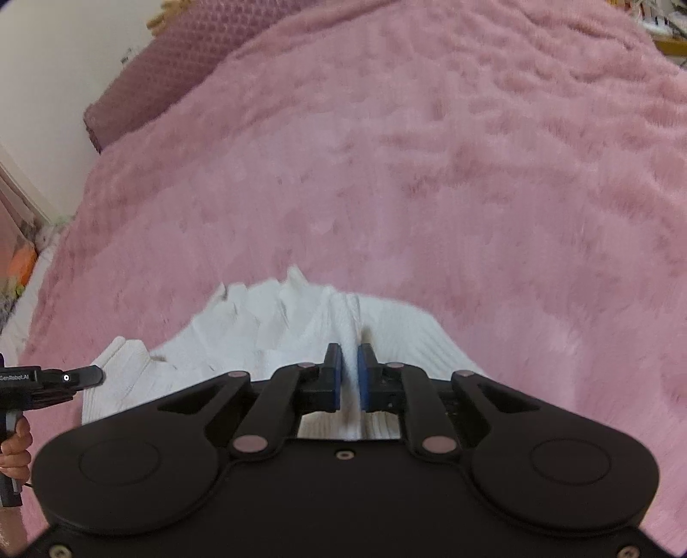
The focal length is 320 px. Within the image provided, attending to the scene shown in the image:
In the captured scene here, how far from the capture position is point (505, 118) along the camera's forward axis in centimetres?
31.0

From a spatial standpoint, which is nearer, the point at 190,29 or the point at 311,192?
the point at 311,192

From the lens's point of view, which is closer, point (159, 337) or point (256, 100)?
point (159, 337)

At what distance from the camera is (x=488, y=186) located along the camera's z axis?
0.26m

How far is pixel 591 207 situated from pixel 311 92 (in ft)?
2.11

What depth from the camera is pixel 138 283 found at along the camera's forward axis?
1.551 feet

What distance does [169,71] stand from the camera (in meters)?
0.99

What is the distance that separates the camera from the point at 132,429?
53 millimetres

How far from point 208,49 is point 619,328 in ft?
4.68

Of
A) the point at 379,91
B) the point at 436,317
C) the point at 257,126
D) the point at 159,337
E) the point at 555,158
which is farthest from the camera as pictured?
the point at 257,126

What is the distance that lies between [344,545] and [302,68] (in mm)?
886

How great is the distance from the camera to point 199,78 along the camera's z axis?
1012 mm

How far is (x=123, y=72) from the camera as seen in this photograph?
1.02 meters

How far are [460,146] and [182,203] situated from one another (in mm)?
556

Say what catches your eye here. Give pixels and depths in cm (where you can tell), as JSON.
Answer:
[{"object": "pink blanket", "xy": [430, 171], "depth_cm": 31.0}, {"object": "white sweater", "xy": [300, 326]}, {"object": "mauve pillow", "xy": [180, 56], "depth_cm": 95.3}]

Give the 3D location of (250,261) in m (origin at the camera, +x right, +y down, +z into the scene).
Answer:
(-0.111, -0.020, 0.354)

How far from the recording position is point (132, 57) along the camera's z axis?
105.7 centimetres

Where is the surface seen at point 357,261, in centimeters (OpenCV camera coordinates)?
(1.0, -1.5, 27.8)
